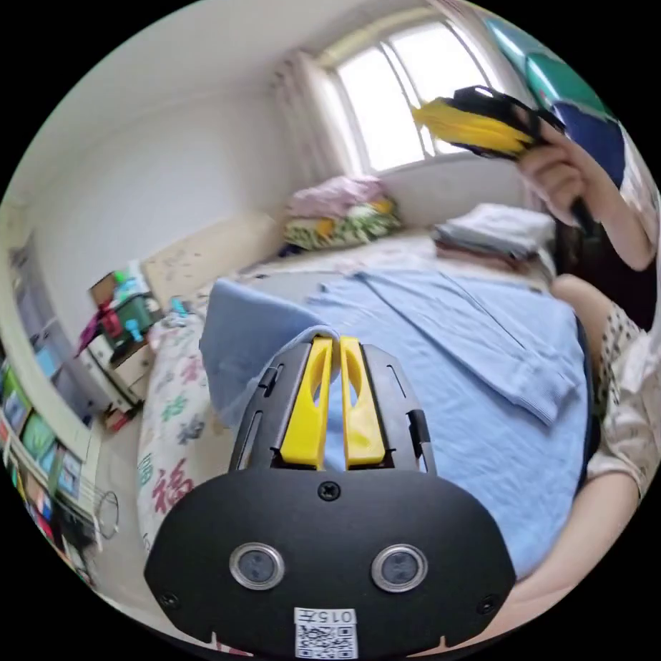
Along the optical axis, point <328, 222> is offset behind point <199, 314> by thirty-one centimetres.
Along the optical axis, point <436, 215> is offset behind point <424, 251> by forty-six centimetres.
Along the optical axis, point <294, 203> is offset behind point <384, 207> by thirty-two centimetres.
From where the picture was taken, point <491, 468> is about nineteen centimetres away.
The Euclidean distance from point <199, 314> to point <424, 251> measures one hundred seventy-five centimetres.
